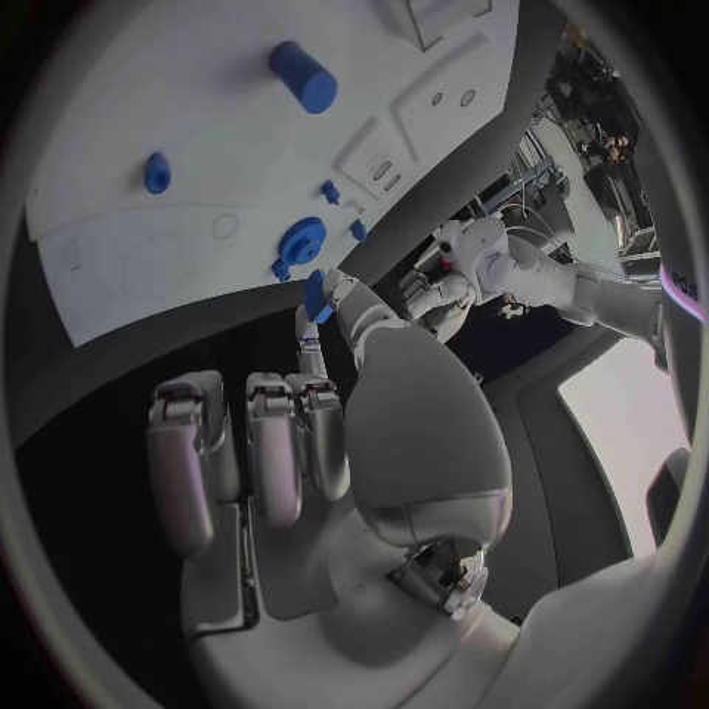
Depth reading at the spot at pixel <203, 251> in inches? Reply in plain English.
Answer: Close to 5.2 in.
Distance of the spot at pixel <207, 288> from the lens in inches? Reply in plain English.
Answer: Roughly 6.8 in.
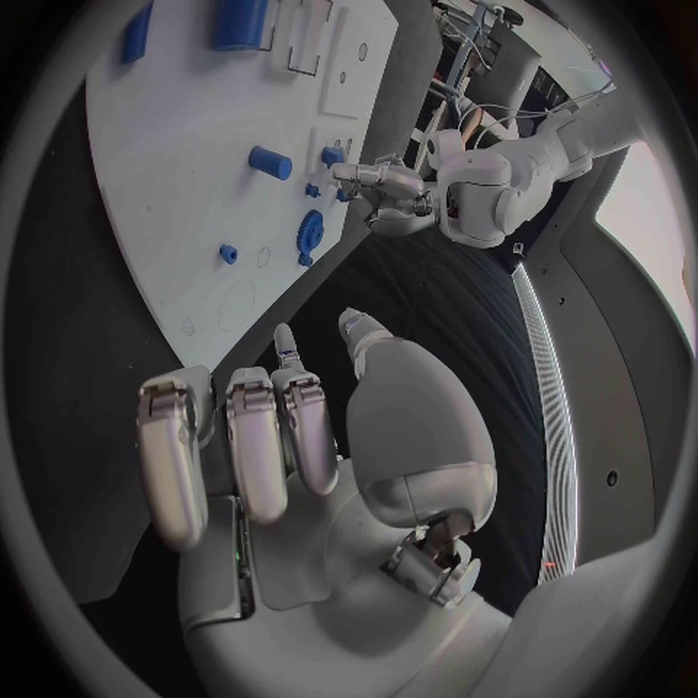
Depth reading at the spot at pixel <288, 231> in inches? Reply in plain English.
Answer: Close to 9.9 in.
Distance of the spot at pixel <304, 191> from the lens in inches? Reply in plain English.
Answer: Roughly 9.1 in.
